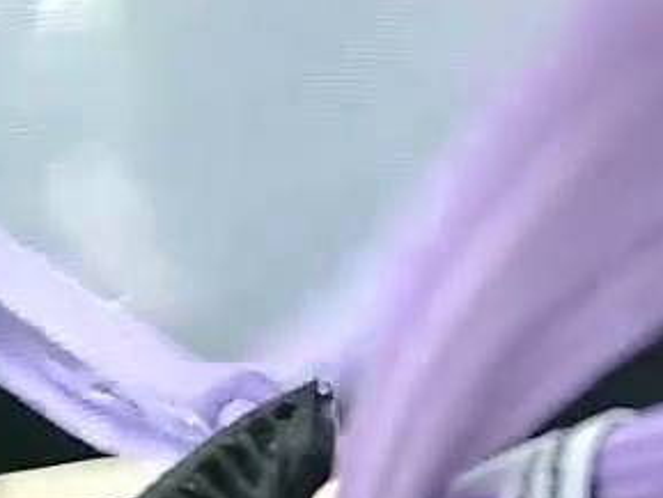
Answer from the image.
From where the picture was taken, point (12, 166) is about 26.6 cm away.
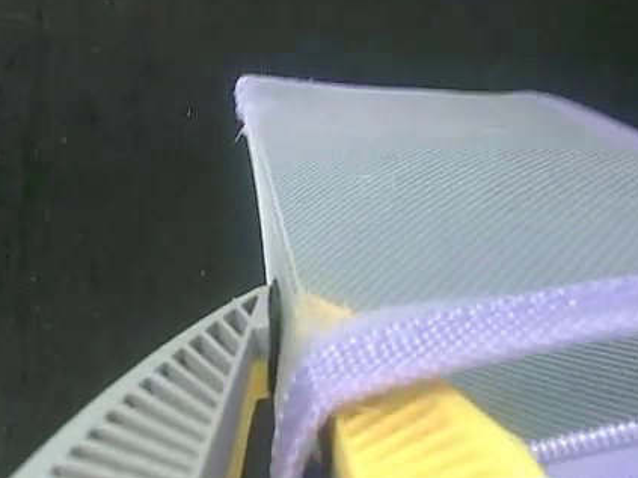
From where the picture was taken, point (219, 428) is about 9.7 cm away.
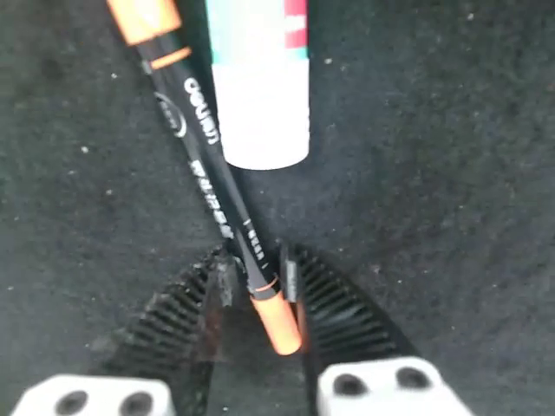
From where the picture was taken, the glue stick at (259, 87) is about 10.2 cm away.
